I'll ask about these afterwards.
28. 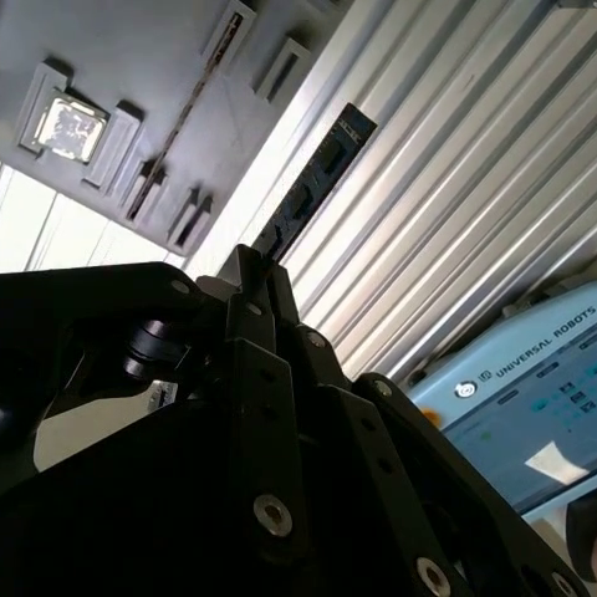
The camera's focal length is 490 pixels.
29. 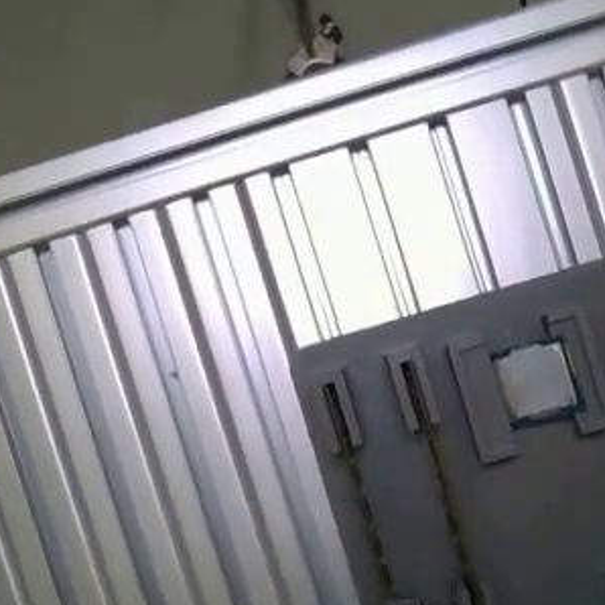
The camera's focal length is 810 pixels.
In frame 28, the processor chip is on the left.
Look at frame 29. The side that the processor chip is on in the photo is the right.
